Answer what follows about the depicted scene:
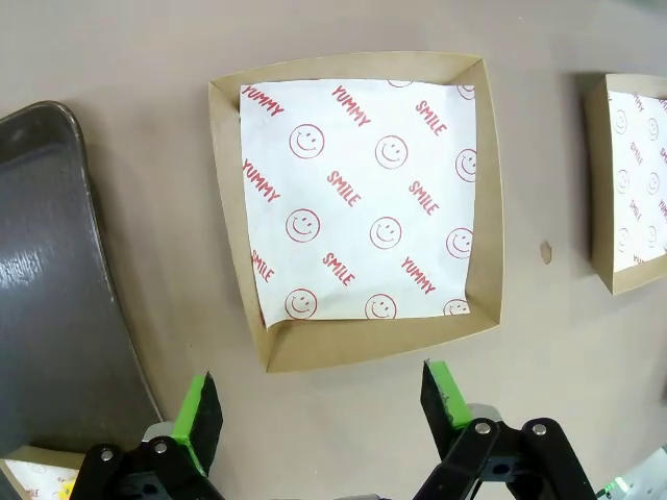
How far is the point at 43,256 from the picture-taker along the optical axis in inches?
7.22

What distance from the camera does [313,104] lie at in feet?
0.593

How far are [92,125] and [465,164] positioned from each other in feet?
0.680

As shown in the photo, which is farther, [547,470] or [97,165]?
[97,165]

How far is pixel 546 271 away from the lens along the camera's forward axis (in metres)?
0.229

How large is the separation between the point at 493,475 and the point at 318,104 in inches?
6.89

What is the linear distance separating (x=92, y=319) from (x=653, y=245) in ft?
1.377

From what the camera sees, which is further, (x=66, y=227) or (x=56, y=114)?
(x=66, y=227)

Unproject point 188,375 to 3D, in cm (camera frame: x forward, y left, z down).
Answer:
(21.7, 8.6, 7.4)

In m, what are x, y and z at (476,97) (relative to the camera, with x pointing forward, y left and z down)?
(0.170, -0.076, -0.081)

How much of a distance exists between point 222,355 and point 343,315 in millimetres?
77

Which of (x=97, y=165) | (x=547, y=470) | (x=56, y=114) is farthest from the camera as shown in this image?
(x=97, y=165)

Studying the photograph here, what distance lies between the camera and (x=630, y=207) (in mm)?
220

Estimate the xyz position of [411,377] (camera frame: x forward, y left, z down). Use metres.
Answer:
(0.236, -0.055, 0.079)

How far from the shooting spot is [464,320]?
0.204 metres

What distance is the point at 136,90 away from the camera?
17.3 cm

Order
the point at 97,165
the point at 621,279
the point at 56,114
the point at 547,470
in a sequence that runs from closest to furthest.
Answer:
the point at 547,470 < the point at 56,114 < the point at 97,165 < the point at 621,279

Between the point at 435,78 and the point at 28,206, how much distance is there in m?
0.245

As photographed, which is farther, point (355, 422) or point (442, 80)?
point (355, 422)

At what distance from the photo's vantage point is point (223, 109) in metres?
0.165

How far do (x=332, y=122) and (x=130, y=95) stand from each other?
11.2 cm

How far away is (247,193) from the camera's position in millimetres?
191

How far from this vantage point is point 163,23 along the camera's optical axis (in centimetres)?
16.5
